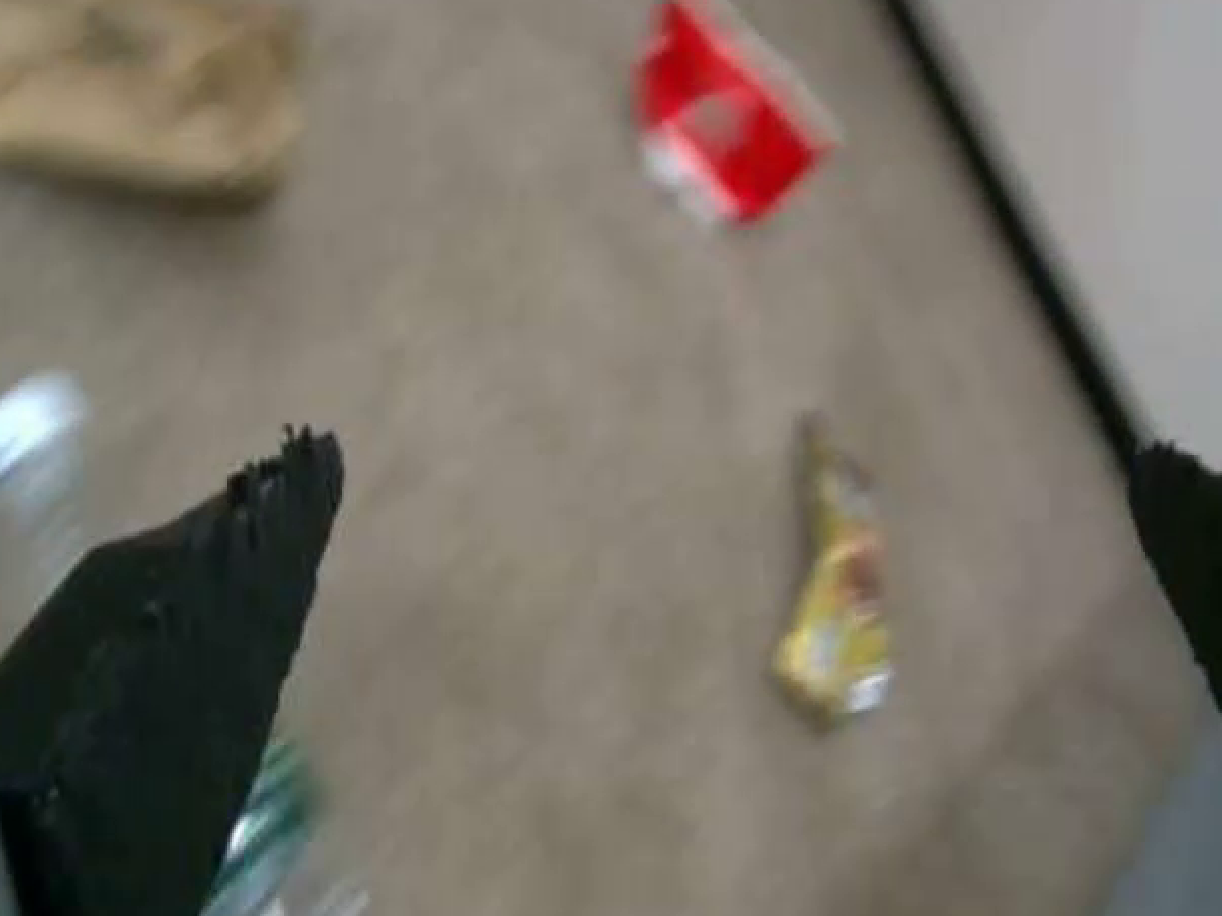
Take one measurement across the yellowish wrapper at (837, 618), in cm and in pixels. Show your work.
Real span ≈ 19.1 cm
Edges: (826, 721), (856, 463)
Span in the image = √((856 − 826)² + (721 − 463)²) = 260 px
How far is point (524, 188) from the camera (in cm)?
63.0
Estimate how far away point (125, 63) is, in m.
0.412
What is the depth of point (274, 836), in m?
0.329
